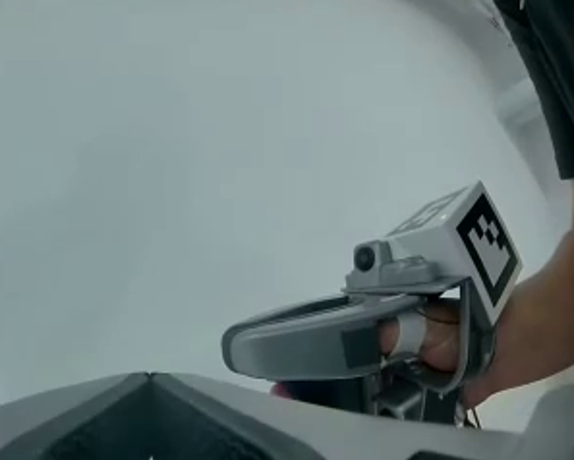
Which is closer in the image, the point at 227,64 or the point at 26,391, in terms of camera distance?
the point at 26,391

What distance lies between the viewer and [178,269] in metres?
0.501

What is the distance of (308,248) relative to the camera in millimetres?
653

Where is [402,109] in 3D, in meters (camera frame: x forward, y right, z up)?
(0.985, 0.400, 0.384)

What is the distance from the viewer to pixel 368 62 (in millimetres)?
970

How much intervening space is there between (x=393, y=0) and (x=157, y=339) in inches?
64.91

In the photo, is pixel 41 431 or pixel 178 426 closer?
pixel 41 431

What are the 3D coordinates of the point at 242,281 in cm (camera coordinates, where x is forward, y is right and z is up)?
(56.0, -8.1, -9.9)

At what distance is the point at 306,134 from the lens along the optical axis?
28.60 inches

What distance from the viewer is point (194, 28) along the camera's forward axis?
658 mm

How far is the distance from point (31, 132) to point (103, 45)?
28.8cm

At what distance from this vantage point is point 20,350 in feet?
1.072

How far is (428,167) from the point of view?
3.196 feet

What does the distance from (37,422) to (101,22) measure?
0.842 meters

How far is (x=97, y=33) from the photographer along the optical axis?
1.706 feet

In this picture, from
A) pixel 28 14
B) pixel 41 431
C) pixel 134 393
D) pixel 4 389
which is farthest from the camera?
pixel 28 14

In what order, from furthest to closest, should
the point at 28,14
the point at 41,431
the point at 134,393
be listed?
the point at 28,14, the point at 134,393, the point at 41,431

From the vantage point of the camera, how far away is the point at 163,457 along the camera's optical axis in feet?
0.278

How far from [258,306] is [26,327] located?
433mm

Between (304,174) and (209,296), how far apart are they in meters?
0.350

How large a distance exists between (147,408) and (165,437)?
13 mm

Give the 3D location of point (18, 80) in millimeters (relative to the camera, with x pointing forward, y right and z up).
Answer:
(401, -540, 345)

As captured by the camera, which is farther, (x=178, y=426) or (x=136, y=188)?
(x=136, y=188)
